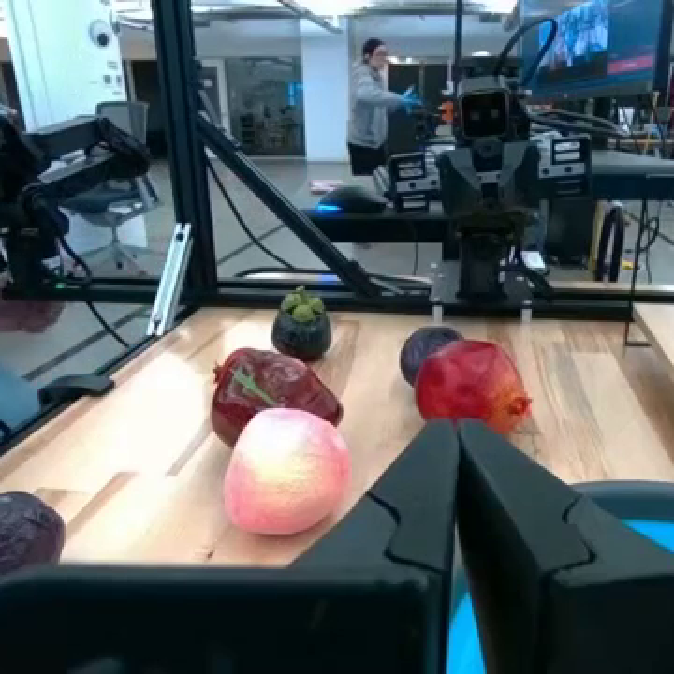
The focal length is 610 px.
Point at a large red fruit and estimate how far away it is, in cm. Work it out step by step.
Location: (468, 386)
Edges: (418, 373), (524, 393)
Apparent size = √((524 − 418)² + (393 − 373)²) = 108 px
Real size ≈ 8.0 cm
Distance = focal length × real size ÷ apparent size = 610 × 8.0 ÷ 108 = 45.2 cm
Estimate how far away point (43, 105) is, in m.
3.28
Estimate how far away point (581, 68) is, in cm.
112.0
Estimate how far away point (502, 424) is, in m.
0.44
